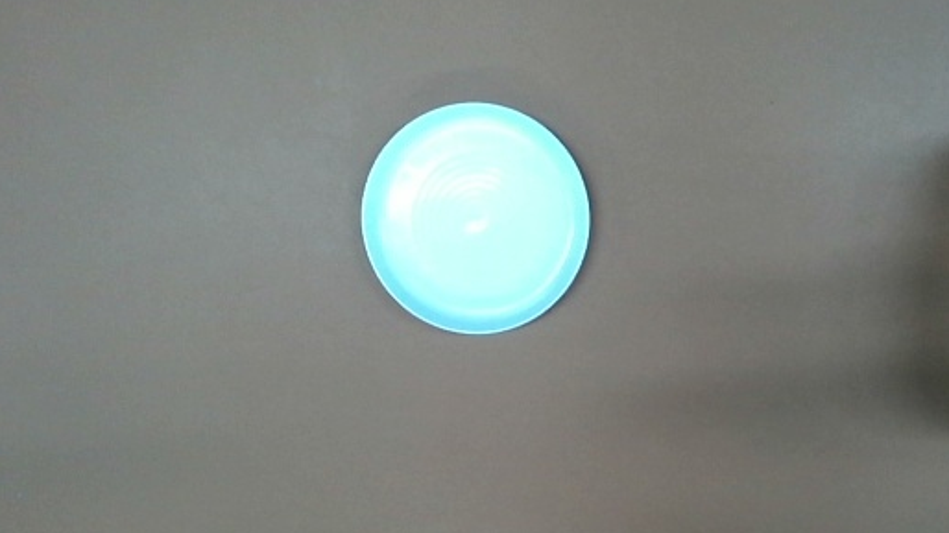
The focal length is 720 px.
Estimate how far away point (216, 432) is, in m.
0.632
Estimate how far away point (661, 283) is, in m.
0.605
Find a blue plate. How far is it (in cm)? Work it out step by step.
Pixel: (477, 218)
Endpoints: (463, 333), (488, 104)
Apparent size = sqrt((488 - 463)^2 + (333 - 104)^2) = 230 px
Real size: about 18.6 cm
Depth = focal length * real size / apparent size = 720 * 18.6 / 230 = 58.2 cm
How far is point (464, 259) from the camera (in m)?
0.600
